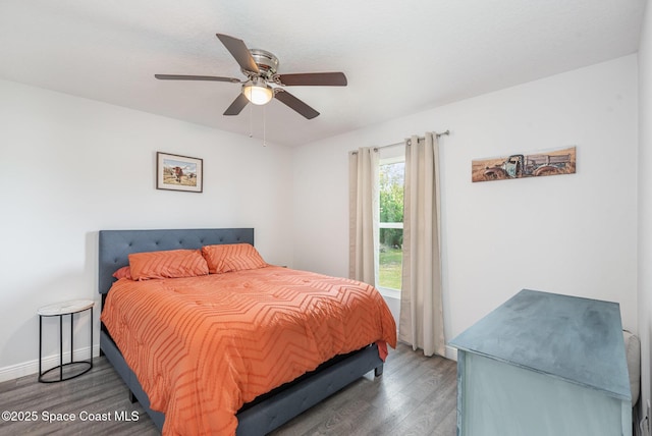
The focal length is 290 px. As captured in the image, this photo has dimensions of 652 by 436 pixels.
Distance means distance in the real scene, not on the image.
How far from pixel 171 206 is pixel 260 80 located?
87.4 inches

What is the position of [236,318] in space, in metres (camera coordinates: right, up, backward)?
(-0.52, -0.59, -1.72)

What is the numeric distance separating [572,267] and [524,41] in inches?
66.6

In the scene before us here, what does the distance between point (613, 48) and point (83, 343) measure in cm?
501

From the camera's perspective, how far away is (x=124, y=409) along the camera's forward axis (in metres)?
2.08

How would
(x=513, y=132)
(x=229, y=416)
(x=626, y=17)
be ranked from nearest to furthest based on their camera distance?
(x=229, y=416) < (x=626, y=17) < (x=513, y=132)

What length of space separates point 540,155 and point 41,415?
4.18m

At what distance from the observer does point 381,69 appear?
229 cm

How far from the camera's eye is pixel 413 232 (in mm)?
3107

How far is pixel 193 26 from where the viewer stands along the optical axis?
70.7 inches

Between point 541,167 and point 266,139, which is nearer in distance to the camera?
point 541,167

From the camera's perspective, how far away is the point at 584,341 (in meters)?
1.16

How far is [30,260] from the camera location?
260cm

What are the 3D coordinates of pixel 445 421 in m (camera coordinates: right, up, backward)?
(0.81, -1.38, -1.98)

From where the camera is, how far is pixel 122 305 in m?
2.34

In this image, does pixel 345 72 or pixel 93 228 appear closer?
pixel 345 72

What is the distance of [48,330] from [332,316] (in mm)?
2675

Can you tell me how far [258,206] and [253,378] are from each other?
9.65 ft

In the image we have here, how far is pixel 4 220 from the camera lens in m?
2.48

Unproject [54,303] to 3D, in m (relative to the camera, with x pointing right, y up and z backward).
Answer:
(-2.50, -0.78, -2.68)

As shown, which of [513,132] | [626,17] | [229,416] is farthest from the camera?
[513,132]

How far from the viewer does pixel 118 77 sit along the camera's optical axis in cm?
245

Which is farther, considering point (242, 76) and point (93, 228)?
point (93, 228)
